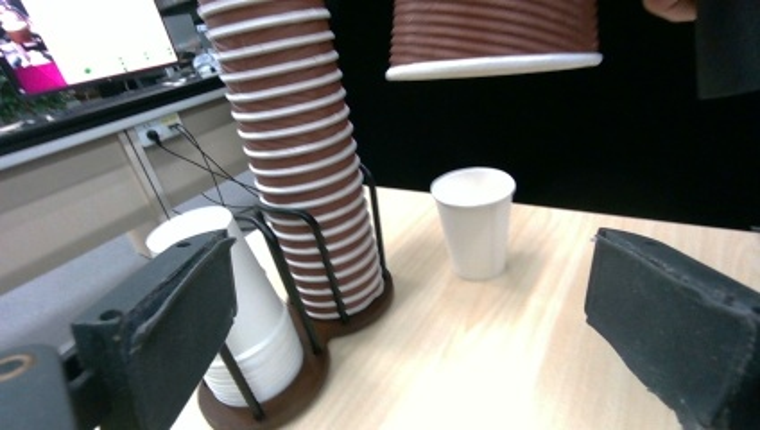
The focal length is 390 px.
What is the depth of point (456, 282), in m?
0.383
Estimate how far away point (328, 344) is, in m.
0.339
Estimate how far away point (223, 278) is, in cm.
8.9
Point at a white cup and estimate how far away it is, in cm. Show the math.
Position in the image: (474, 192)
Endpoints: (467, 168), (497, 273)
Apparent size = √((497 - 467)² + (273 - 168)²) = 109 px
Actual size ≈ 10.5 cm
Distance from the camera = focal length · actual size / apparent size = 390 · 10.5 / 109 = 37.6 cm
